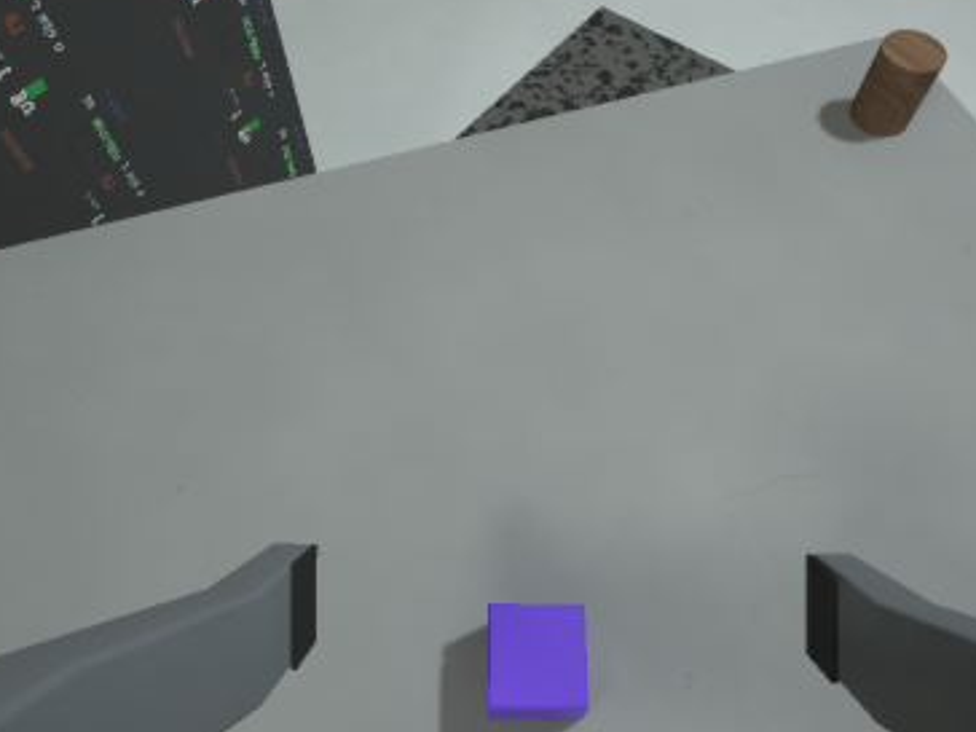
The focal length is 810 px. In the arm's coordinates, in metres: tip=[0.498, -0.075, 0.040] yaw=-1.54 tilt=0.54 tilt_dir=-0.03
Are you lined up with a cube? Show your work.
Cube: pixel (537, 663)
Going straight down, the gripper lands at: (536, 673)
Gap right in the image ≈ 0.001 m
Gap up in the image ≈ 0.003 m
Image right, in the arm's axes = (cos(yaw), sin(yaw)) = (cos(-1.54), sin(-1.54)) = (0.031, -1.000)
Image up, in the arm's axes = (-sin(yaw), cos(yaw)) = (1.000, 0.031)
Move = gap right × image right + gap up × image up = 0.001 × (0.031, -1.000) + 0.003 × (1.000, 0.031) = (0.003, -0.001) m
Goal = tip + move = (0.498, -0.075) + (0.003, -0.001) = (0.501, -0.076) m
Distance to move = √(0.003² + (-0.001)²) = 0.003 m
Lined up (within 0.02 m)? 0.003 < 0.02, so yes
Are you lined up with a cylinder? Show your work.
Cylinder: pixel (896, 81)
Going straight down, the gripper lands at: (536, 673)
Gap right in the image ≈ 0.168 m
Gap up in the image ≈ 0.261 m
Image right, in the arm's axes = (cos(yaw), sin(yaw)) = (cos(-1.54), sin(-1.54)) = (0.031, -1.000)
Image up, in the arm's axes = (-sin(yaw), cos(yaw)) = (1.000, 0.031)
Move = gap right × image right + gap up × image up = 0.168 × (0.031, -1.000) + 0.261 × (1.000, 0.031) = (0.266, -0.160) m
Goal = tip + move = (0.498, -0.075) + (0.266, -0.160) = (0.764, -0.235) m
Distance to move = √(0.266² + (-0.160)²) = 0.310 m
Lined up (within 0.02 m)? 0.310 ≥ 0.02, so no
